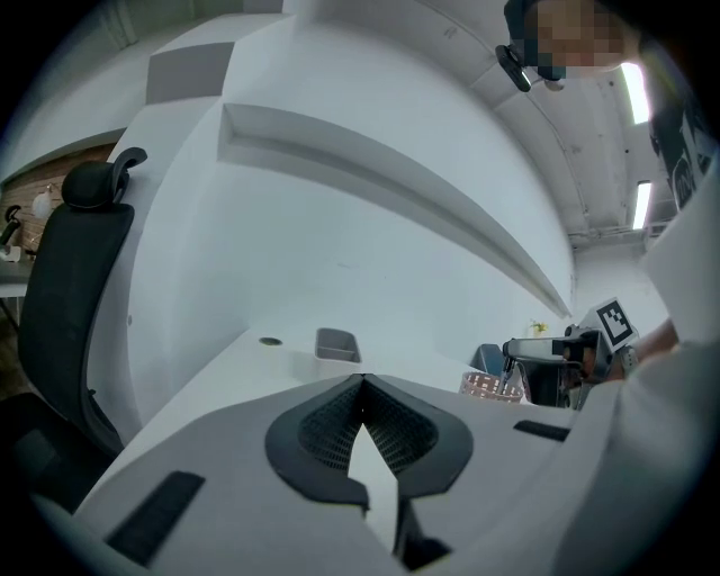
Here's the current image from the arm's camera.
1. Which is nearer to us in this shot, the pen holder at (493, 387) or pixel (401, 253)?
the pen holder at (493, 387)
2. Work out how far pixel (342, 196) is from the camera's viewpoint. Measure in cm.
~61.6 cm
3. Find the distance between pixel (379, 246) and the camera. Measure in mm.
~672 mm
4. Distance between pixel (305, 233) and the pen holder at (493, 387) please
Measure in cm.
~64.6 cm
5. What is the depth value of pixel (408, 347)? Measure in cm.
~72.8 cm
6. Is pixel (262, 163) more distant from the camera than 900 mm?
nope
